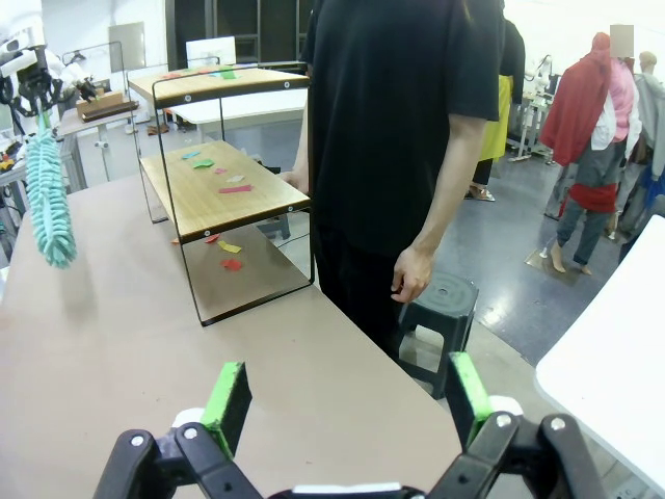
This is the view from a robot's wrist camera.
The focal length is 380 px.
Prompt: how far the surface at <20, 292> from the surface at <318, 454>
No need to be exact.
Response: 2 ft.

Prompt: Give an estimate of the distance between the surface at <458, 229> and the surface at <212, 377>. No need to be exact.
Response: 8 ft.

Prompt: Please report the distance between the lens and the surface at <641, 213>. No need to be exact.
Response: 8 ft.

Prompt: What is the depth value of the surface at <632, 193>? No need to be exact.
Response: 8 ft.

